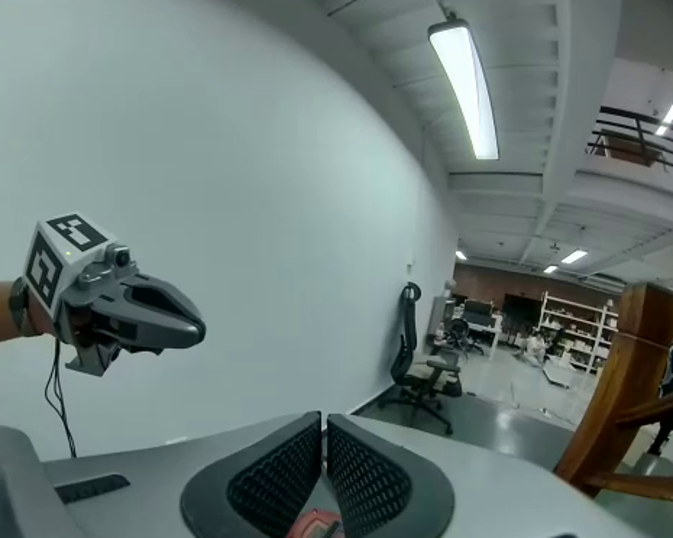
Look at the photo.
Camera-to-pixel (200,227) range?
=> 0.62 meters
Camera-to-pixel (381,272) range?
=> 1.50 meters
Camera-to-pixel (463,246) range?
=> 5.01 meters
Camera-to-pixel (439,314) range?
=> 2.60 meters
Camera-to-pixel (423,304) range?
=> 2.32 meters
